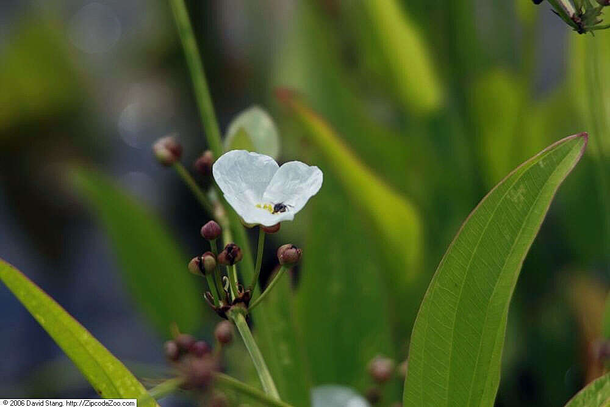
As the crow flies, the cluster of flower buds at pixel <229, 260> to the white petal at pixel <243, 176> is 2.1 centimetres.
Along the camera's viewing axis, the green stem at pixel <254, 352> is 27.3 centimetres out.
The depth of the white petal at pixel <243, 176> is 27.5 centimetres.
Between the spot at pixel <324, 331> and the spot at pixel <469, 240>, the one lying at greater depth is the spot at pixel <324, 331>.
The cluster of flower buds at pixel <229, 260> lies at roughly 27.5 centimetres from the camera.
